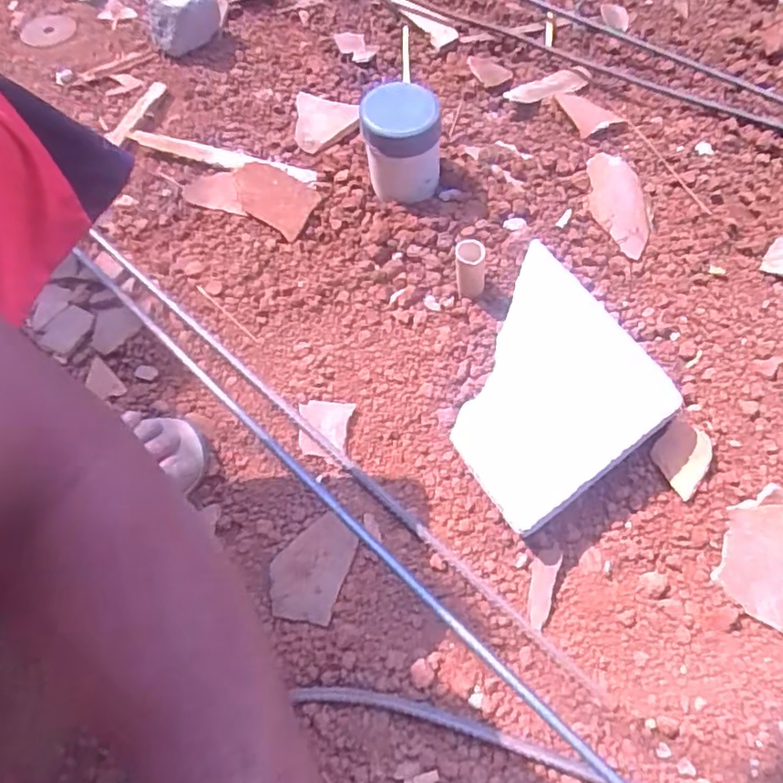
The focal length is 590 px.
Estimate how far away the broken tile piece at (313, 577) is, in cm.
55.2
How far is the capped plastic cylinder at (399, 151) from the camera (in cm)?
71.6
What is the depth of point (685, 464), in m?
0.579
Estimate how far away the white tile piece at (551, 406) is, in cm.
56.4
